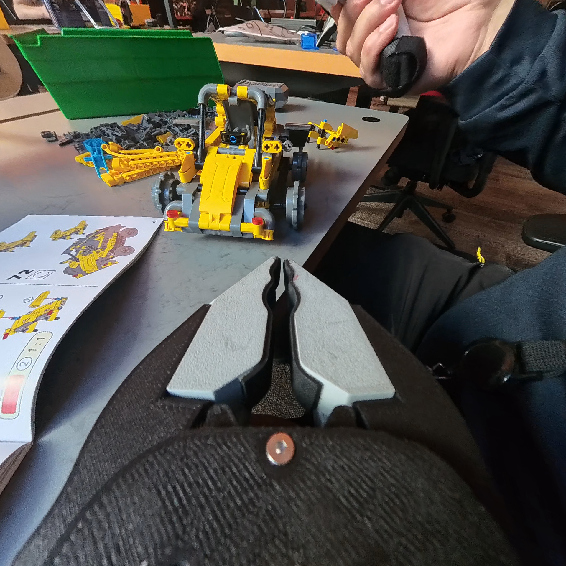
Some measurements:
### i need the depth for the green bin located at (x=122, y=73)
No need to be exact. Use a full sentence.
The z-distance from the camera to the green bin located at (x=122, y=73) is 39 centimetres.

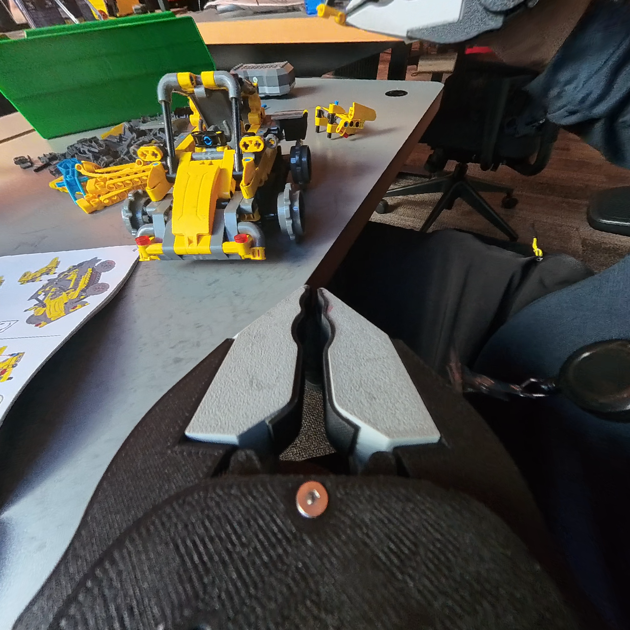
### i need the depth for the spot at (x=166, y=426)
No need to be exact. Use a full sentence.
The z-distance from the camera to the spot at (x=166, y=426) is 7 centimetres.

